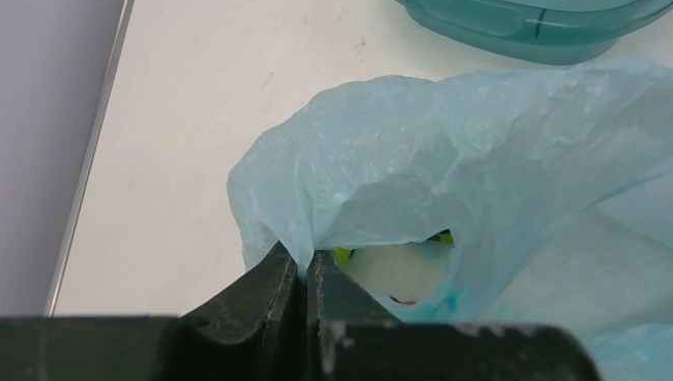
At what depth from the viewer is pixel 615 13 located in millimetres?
296

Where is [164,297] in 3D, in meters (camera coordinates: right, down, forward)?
(-0.150, 0.093, 0.380)

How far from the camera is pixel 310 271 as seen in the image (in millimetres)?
106

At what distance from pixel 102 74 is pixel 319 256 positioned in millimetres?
550

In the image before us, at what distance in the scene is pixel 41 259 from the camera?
17.46 inches

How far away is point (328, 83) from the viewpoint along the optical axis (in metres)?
0.428

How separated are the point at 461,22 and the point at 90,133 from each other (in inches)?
16.88

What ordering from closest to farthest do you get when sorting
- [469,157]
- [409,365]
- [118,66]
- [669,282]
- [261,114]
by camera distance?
1. [409,365]
2. [469,157]
3. [669,282]
4. [261,114]
5. [118,66]

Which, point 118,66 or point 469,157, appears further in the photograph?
point 118,66

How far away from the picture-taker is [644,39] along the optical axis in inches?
14.68

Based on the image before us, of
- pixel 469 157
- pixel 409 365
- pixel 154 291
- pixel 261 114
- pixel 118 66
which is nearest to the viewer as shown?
pixel 409 365

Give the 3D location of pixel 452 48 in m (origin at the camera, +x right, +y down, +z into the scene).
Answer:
(0.107, -0.131, 0.412)

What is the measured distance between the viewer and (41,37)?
46.5 cm

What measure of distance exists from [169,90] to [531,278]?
0.392 m

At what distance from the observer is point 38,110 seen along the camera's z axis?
45.6 centimetres

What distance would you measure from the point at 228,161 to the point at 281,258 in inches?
12.69

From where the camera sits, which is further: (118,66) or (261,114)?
(118,66)

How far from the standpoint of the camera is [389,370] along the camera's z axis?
31 mm

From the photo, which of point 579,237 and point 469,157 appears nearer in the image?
point 469,157

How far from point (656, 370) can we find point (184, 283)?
347mm

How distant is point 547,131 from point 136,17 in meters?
0.521

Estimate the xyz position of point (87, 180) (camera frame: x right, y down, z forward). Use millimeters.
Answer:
(-259, -10, 450)

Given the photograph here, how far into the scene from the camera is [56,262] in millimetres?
446
